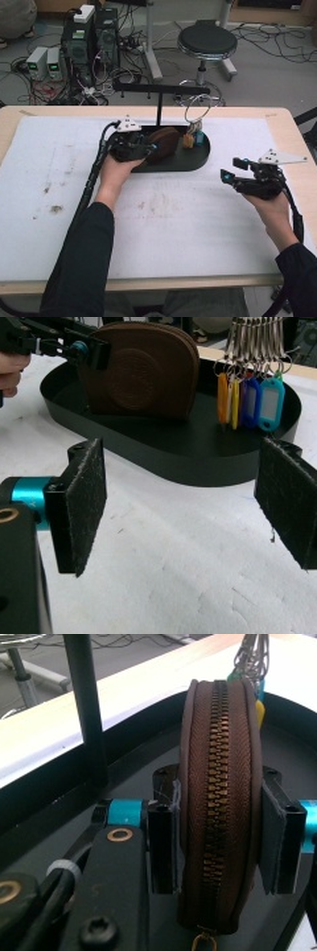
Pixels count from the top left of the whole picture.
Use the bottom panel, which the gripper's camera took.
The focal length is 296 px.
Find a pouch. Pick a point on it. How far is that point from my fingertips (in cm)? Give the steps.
Where the fingertips would meet: at (216, 804), depth ~ 11.2 cm
Pouch: at (219, 795), depth ~ 8.9 cm
Ahead = object depth - fingertip depth = 8.9 - 11.2 = -2.3 cm
Right of the fingertips ~ -0.1 cm
Down from the fingertips ~ -0.4 cm
Distance = sqrt(ahead**2 + right**2 + down**2) = sqrt((-2.3)**2 + (-0.1)**2 + (-0.4)**2) = 2.3 cm
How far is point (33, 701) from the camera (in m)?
1.002
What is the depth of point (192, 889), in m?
0.095
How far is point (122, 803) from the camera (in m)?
0.090
